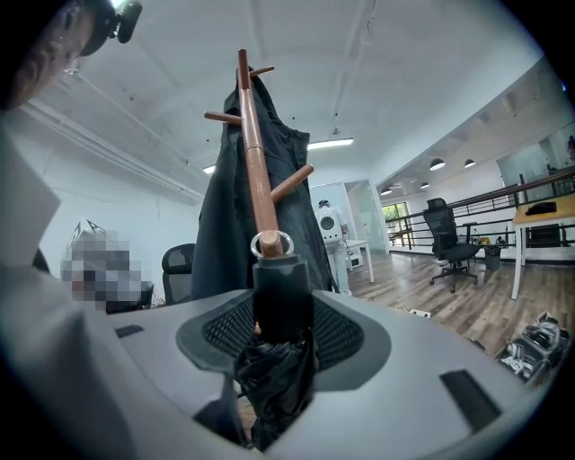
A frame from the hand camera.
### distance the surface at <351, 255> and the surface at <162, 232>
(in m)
4.47 m.

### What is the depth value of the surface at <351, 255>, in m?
3.00 m.

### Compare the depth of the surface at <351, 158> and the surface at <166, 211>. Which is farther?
The surface at <351, 158>.

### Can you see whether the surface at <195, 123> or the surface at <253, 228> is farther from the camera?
The surface at <195, 123>.

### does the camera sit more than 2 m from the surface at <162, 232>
Yes.

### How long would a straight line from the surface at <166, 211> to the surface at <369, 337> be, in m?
4.05 m.

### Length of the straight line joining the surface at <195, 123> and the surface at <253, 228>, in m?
3.48 m.

